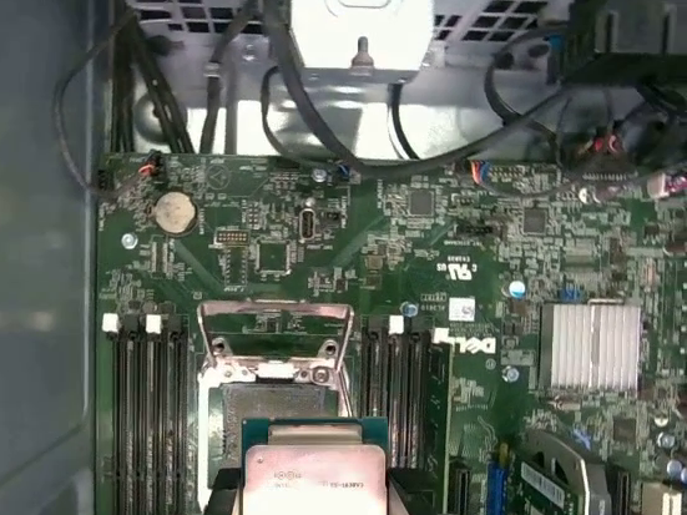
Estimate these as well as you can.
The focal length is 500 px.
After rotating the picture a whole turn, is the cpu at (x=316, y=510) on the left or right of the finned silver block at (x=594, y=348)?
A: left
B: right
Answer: A
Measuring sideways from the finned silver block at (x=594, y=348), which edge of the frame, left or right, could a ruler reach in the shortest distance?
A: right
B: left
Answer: A
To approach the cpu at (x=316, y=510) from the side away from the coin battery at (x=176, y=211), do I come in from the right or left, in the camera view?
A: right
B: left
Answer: A
